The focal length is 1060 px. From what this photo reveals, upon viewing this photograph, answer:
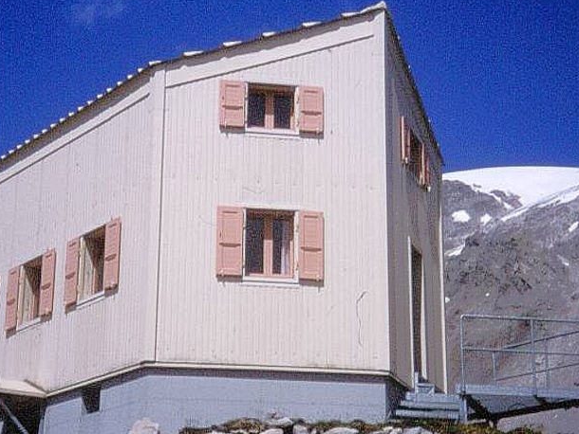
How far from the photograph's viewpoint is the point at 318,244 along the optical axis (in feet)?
68.1

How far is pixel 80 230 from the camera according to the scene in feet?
76.5

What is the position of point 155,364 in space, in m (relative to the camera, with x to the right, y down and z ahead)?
(-2.53, 2.78, 19.95)

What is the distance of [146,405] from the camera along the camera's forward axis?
19.8 meters

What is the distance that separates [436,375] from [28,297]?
32.3 ft

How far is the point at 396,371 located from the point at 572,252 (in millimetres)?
58188

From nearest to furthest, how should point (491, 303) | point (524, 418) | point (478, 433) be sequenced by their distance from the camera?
point (478, 433)
point (524, 418)
point (491, 303)

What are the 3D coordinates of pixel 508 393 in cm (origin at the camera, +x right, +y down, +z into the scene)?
(413, 334, 1995)

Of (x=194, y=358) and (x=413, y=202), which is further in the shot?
(x=413, y=202)

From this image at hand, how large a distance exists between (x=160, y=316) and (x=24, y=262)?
6.24 m

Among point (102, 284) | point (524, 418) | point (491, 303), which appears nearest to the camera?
point (102, 284)

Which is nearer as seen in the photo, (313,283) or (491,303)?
(313,283)

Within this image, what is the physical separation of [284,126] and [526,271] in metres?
58.1

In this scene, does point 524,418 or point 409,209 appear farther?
point 524,418

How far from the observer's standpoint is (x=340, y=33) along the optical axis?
2234 centimetres

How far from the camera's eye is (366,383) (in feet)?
66.3

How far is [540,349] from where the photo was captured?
6080 cm

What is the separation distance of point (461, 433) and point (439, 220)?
28.9 feet

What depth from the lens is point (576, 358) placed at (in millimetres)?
57235

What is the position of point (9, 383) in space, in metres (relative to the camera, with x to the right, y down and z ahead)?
(-6.15, 3.66, 23.29)

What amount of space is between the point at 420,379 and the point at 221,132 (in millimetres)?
6746

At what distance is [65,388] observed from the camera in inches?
879

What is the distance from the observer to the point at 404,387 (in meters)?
21.5
